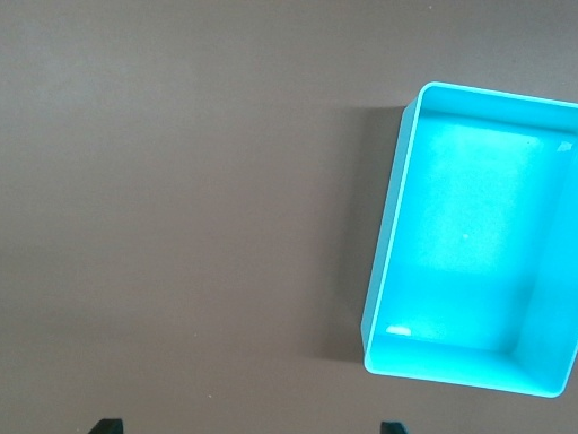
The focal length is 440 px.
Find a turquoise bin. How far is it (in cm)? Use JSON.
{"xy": [511, 185], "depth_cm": 55.0}
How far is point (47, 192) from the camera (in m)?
0.568
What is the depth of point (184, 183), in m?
0.562
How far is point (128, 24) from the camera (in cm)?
51.7
